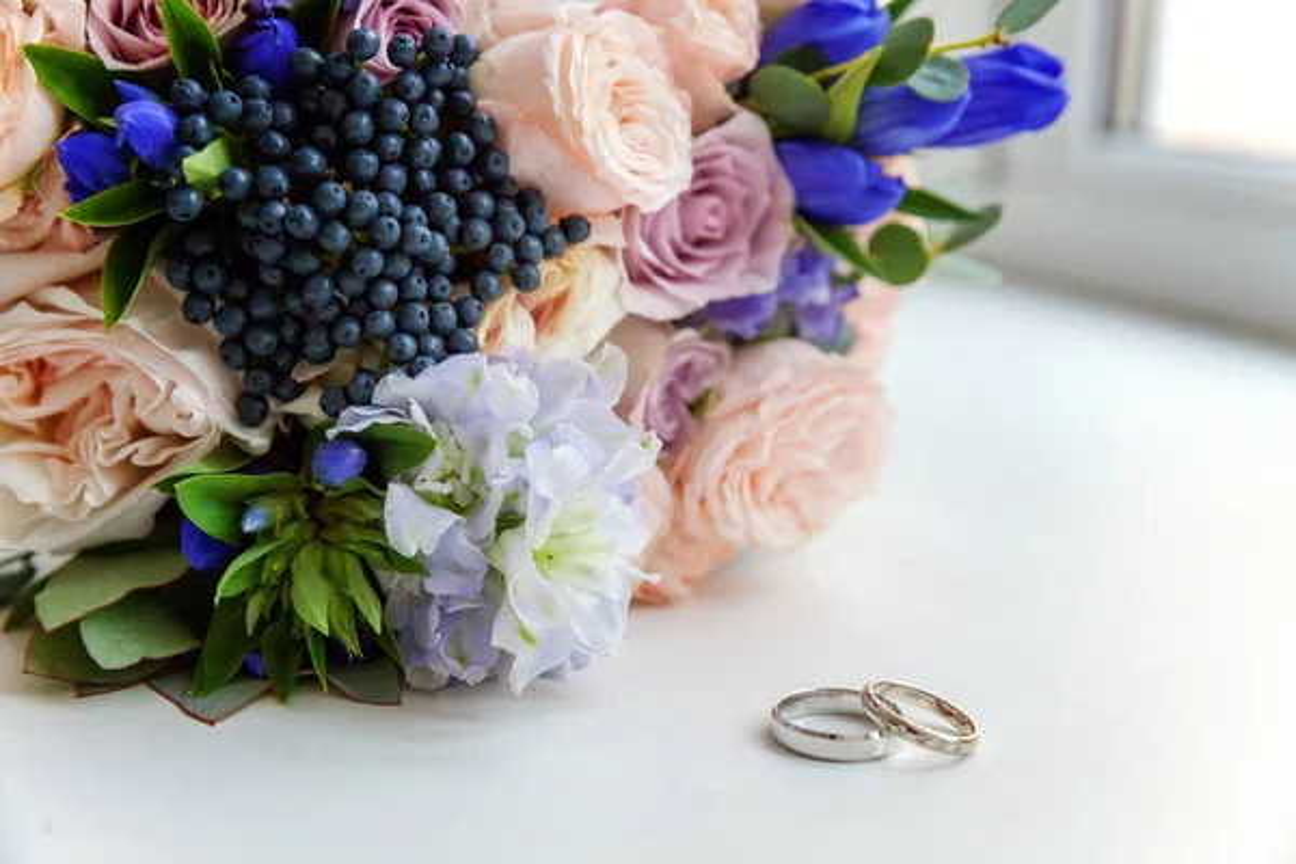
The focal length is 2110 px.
The depth at the green leaf located at 104,584 is 0.387 metres.
The estimated depth of the spot at pixel 1208,633 from the camera is 0.412 metres.
The segment joining the silver-toned wedding ring located at 824,739 and the wedding ring pair located at 873,726 has a length of 0.018 metres.
Going straight from the spot at pixel 1208,633 to the spot at pixel 752,359 covers 0.108 metres.
In camera coordinates, the silver-toned wedding ring located at 824,739 has a depth of 0.365 metres.
Comparing the cluster of dark blue berries with the peach rose located at 783,446, the nearer to the camera is the cluster of dark blue berries.
